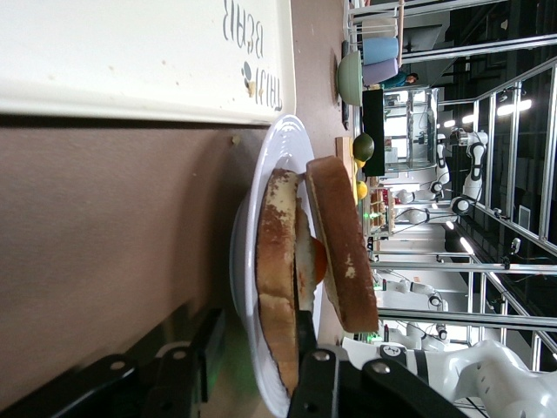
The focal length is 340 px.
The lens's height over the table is 9.6 cm.
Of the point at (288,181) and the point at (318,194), the point at (318,194) is higher.
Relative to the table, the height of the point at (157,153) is 0.0 cm.
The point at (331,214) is 7.1 cm above the table.
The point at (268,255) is 3.9 cm above the table.
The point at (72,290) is 0.0 cm above the table.
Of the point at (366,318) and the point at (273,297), the point at (366,318) is higher.
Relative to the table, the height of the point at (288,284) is 4.9 cm.
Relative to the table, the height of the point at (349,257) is 8.0 cm.
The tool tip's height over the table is 3.9 cm.
